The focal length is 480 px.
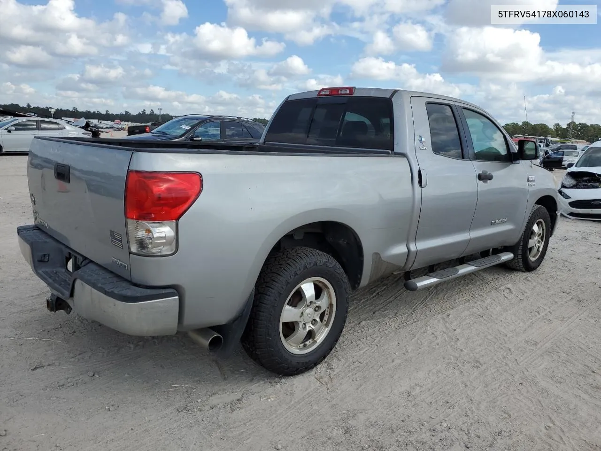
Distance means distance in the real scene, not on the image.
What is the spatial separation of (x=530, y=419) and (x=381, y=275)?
1403 millimetres

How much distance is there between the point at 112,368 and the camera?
3.24m

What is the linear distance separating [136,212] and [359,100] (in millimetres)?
2412

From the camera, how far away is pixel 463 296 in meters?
4.87

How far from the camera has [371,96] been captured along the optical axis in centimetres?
409

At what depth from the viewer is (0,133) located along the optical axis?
18.5 meters

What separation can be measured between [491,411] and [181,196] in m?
2.21

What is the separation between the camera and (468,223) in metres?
4.37

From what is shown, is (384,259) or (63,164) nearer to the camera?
(63,164)

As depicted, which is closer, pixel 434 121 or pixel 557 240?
pixel 434 121

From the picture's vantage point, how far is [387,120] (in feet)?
13.0

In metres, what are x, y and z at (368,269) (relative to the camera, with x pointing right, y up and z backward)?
(0.50, -0.33, -3.59)

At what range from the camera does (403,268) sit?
154 inches

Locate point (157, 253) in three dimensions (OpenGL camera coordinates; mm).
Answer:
(-719, -143, -2439)

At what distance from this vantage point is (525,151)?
4.91 metres

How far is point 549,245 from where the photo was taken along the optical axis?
7.29m

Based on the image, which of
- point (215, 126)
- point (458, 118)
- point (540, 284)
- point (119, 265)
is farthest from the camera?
point (215, 126)

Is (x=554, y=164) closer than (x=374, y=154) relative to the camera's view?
No

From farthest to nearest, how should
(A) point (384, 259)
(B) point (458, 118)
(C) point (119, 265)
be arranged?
(B) point (458, 118) > (A) point (384, 259) > (C) point (119, 265)

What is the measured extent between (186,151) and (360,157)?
1336 mm

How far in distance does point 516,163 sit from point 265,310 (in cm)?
347

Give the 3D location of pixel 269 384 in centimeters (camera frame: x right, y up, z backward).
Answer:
(-20, -104, -315)

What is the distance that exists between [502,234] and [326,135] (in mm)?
2097
